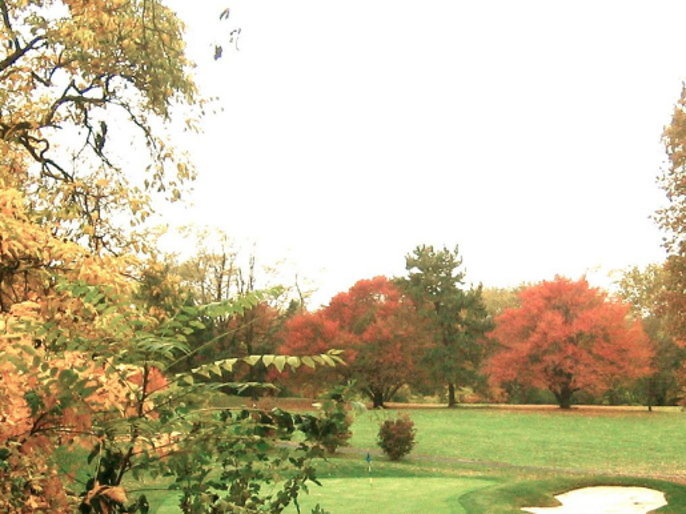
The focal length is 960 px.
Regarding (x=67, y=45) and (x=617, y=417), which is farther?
(x=617, y=417)

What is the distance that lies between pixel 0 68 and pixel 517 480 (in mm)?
23330

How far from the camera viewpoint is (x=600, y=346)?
58588 mm

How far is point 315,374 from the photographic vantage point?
53326mm

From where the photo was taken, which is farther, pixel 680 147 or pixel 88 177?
pixel 680 147

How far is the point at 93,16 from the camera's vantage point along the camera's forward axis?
49.1 ft

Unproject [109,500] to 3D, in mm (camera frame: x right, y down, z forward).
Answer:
(-1134, 1189, 4753)

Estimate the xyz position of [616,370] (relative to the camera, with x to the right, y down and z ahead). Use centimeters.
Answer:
(1674, 698, 5791)

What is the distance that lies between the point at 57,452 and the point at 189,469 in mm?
650

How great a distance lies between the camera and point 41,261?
34.9 feet

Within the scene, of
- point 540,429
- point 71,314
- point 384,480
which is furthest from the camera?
point 540,429

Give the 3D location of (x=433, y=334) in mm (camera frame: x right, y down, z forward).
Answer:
(6169, 5302, 65008)

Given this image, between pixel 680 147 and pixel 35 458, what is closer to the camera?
pixel 35 458

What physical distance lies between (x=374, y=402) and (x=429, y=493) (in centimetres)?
3426

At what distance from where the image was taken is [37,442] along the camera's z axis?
4.56 m

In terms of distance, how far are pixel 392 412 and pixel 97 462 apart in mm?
52159

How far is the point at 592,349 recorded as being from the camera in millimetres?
59137

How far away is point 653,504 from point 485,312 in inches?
1595

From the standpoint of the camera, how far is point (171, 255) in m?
16.2

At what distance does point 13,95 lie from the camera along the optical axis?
15.8 m

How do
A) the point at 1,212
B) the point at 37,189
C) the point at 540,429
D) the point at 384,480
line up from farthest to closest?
the point at 540,429 → the point at 384,480 → the point at 37,189 → the point at 1,212

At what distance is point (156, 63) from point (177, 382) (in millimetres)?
10993

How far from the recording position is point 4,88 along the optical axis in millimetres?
15319
